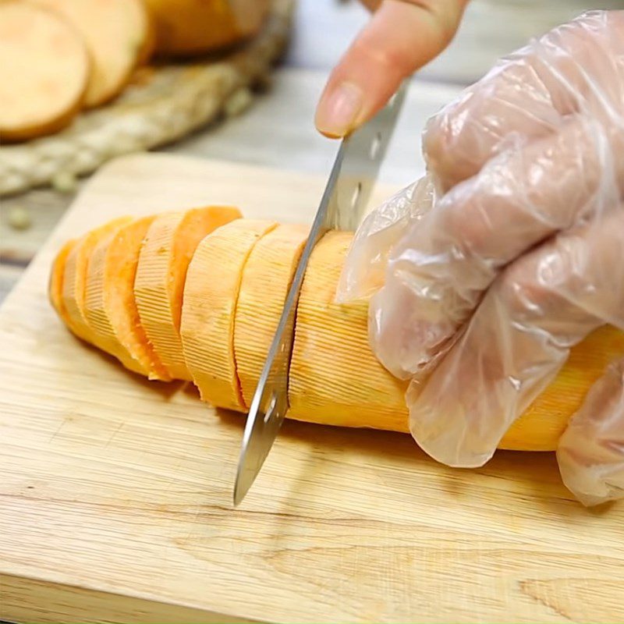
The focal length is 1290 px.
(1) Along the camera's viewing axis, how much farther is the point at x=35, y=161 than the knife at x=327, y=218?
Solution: 0.115 m
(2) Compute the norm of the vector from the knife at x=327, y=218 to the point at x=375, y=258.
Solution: 0.034 m
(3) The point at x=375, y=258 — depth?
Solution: 0.389 m
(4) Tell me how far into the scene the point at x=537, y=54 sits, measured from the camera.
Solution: 0.361 m
